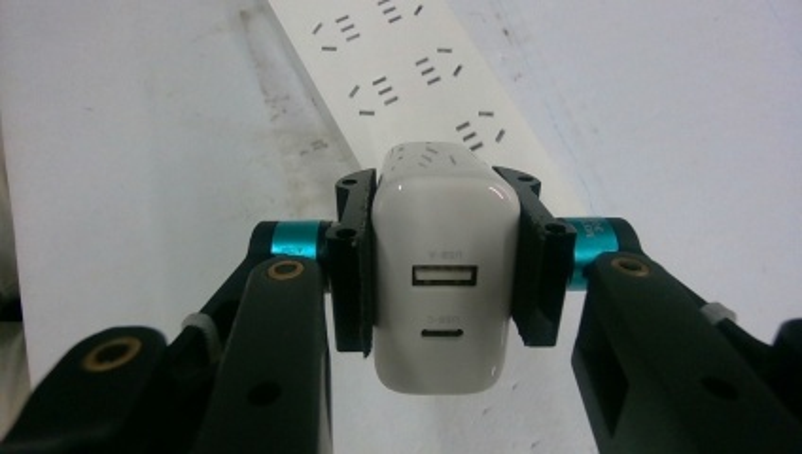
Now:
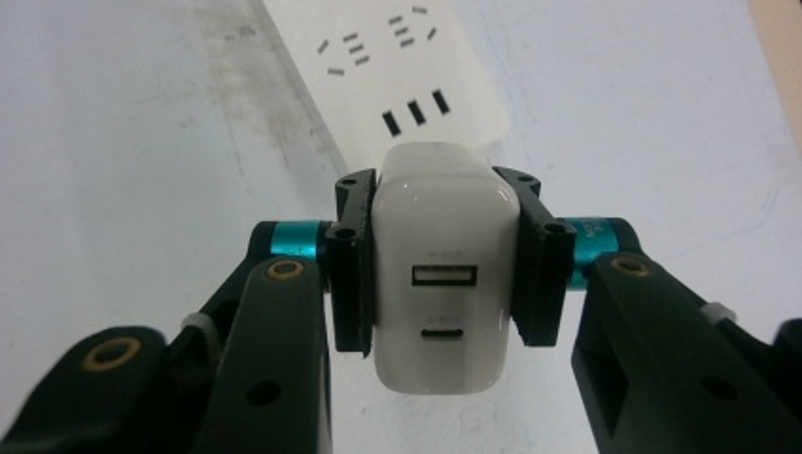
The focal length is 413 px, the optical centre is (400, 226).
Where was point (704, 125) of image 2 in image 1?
out of view
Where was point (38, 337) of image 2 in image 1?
out of view
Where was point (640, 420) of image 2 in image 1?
on the gripper
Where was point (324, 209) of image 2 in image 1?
hidden
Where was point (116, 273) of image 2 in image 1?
hidden
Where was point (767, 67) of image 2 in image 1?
out of view
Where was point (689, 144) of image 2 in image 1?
[798, 218]
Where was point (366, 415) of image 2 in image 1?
out of view
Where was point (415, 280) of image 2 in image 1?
moved
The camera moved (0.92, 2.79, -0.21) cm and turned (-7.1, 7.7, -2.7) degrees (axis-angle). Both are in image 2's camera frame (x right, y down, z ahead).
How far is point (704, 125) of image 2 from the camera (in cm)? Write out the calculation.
In image 1: out of view, so can't triangulate
Estimated depth ≈ 27.2 cm
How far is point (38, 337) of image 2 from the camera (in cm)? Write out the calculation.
In image 1: out of view, so can't triangulate
Estimated depth ≈ 18.4 cm
